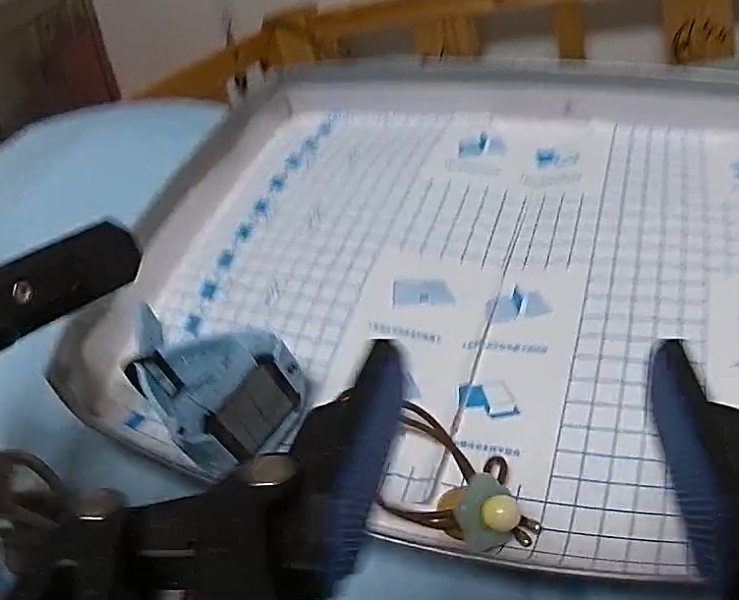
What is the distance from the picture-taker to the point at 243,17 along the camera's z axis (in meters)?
1.218

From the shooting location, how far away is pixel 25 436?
27.9 cm

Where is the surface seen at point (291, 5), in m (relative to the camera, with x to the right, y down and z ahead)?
(-0.188, -0.597, 1.152)

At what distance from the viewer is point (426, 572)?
7.46 inches

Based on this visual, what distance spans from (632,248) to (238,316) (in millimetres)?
183

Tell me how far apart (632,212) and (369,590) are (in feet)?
0.647

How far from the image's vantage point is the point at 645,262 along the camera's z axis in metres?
0.236

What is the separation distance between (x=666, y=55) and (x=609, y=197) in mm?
805

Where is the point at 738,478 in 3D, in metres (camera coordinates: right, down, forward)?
(0.049, 0.027, 0.070)

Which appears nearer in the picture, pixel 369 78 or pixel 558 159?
pixel 558 159

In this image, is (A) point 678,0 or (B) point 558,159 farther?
(A) point 678,0

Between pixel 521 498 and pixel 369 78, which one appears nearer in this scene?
pixel 521 498

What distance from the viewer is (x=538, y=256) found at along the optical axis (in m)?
0.258

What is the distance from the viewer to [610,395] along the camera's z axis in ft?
0.672

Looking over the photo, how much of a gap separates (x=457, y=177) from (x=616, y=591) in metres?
0.213

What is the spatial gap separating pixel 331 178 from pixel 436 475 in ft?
0.602

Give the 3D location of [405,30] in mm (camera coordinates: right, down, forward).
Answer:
(52, -497, 1050)

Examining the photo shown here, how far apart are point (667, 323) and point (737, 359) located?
3.2 centimetres

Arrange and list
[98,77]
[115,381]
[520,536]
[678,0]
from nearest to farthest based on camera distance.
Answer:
1. [520,536]
2. [115,381]
3. [678,0]
4. [98,77]

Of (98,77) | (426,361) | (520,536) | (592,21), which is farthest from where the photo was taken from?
(98,77)

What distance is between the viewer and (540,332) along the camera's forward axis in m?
0.232

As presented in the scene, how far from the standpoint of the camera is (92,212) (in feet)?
1.158

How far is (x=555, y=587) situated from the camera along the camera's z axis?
6.71 inches
